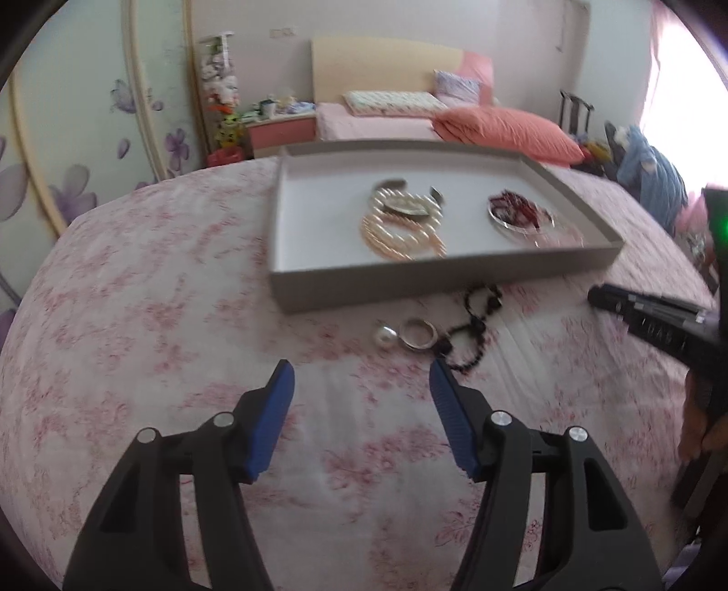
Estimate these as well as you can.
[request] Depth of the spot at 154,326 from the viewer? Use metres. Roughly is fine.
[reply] 0.16m
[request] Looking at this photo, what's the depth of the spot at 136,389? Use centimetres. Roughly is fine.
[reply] 12cm
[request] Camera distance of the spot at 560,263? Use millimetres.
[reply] 182mm
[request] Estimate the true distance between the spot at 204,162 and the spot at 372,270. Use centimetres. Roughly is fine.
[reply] 225cm
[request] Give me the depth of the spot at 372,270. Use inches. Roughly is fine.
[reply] 6in
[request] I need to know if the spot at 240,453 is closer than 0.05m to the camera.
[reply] no
